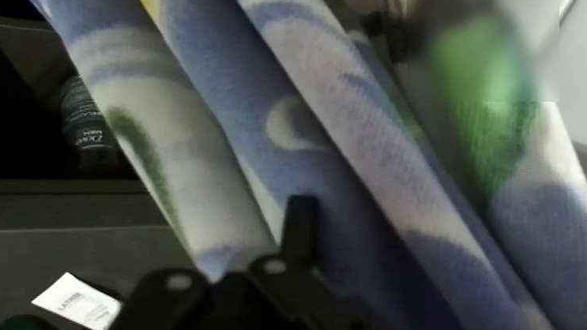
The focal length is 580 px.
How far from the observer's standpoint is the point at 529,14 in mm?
222

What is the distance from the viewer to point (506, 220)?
134mm

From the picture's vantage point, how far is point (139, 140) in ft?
0.579

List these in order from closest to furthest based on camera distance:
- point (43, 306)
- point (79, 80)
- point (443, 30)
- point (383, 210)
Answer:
1. point (383, 210)
2. point (443, 30)
3. point (43, 306)
4. point (79, 80)

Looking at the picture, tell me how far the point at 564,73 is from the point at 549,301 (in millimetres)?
111

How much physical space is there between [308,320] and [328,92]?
0.205 ft

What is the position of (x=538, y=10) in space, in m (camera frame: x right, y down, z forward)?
(0.095, -0.060, 0.218)

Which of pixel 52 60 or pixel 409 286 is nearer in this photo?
pixel 409 286

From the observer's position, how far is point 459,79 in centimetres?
15.0

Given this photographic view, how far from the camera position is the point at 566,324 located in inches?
4.92

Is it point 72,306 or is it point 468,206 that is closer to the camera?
point 468,206

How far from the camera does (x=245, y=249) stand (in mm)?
163

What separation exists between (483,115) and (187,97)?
0.086 m

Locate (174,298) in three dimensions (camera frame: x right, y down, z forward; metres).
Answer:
(-0.022, 0.024, 0.108)

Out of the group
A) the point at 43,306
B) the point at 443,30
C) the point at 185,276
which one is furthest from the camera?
the point at 43,306

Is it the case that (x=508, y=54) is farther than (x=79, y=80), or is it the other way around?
(x=79, y=80)

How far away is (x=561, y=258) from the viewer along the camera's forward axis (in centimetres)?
12.8

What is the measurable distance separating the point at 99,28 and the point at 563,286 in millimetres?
150

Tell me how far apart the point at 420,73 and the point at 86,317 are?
0.459 meters

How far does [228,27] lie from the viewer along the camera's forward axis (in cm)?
16.3

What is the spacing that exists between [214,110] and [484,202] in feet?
0.253

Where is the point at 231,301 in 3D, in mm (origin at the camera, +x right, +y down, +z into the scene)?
(-12, 27, 117)

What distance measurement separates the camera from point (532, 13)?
221 millimetres
